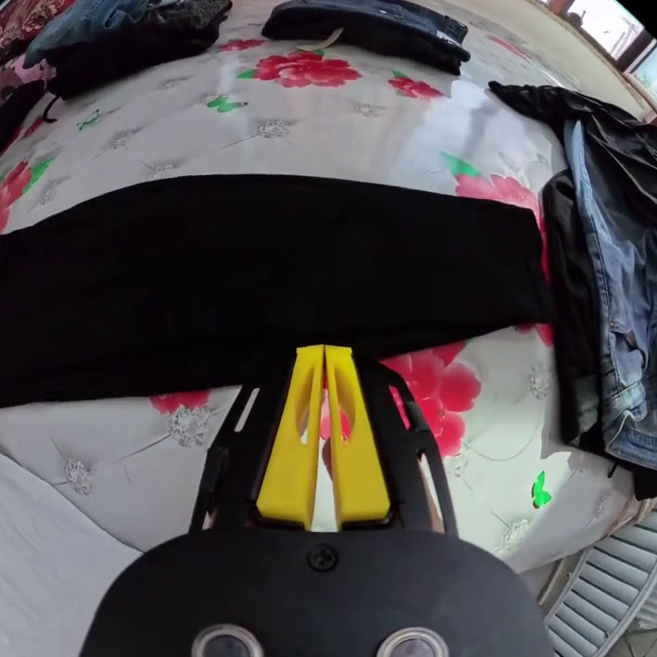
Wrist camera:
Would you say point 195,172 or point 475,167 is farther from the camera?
Point 475,167.
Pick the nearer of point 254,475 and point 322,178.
Point 254,475.
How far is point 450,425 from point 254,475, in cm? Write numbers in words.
Seventeen centimetres.
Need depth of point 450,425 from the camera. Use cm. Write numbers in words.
Eighteen centimetres.
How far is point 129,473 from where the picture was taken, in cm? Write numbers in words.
Fourteen centimetres.
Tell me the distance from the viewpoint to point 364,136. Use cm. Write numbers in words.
Twenty-four centimetres.
